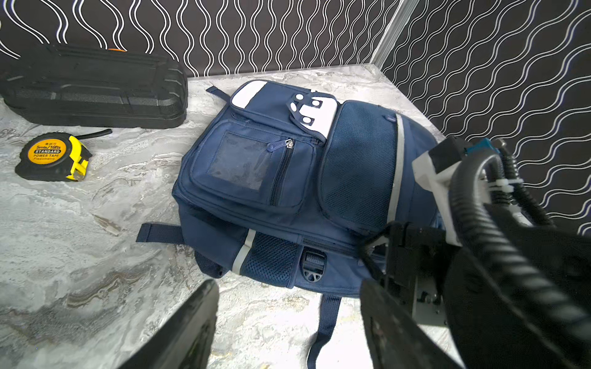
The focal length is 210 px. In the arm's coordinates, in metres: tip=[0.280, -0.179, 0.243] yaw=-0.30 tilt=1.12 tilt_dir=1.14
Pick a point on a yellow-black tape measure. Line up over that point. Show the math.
Yellow-black tape measure: at (54, 155)
Where the gripper would land: (250, 325)
Error right in the picture ≈ -0.308 m
Error up in the picture ≈ 0.190 m
Picture right, in the arm's axes = (cos(yaw), sin(yaw)) = (cos(-0.30), sin(-0.30)) = (0.955, -0.296)
Picture up, in the arm's axes = (-sin(yaw), cos(yaw)) = (0.296, 0.955)
Move = error right * picture right + error up * picture up = -0.308 * (0.955, -0.296) + 0.190 * (0.296, 0.955) = (-0.238, 0.273) m
Goal = tip + move = (0.280, -0.179) + (-0.238, 0.273) = (0.042, 0.094) m
Length of the move = sqrt((-0.238)^2 + 0.273^2) = 0.362 m
Already lined up (within 0.02 m)? 0.362 >= 0.02, so no
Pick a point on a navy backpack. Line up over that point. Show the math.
Navy backpack: at (296, 180)
Where the gripper would land: (250, 325)
Error right in the picture ≈ 0.038 m
Error up in the picture ≈ 0.157 m
Picture right, in the arm's axes = (cos(yaw), sin(yaw)) = (cos(-0.30), sin(-0.30)) = (0.955, -0.296)
Picture up, in the arm's axes = (-sin(yaw), cos(yaw)) = (0.296, 0.955)
Move = error right * picture right + error up * picture up = 0.038 * (0.955, -0.296) + 0.157 * (0.296, 0.955) = (0.083, 0.139) m
Goal = tip + move = (0.280, -0.179) + (0.083, 0.139) = (0.363, -0.040) m
Length of the move = sqrt(0.083^2 + 0.139^2) = 0.162 m
Already lined up (within 0.02 m)? 0.162 >= 0.02, so no
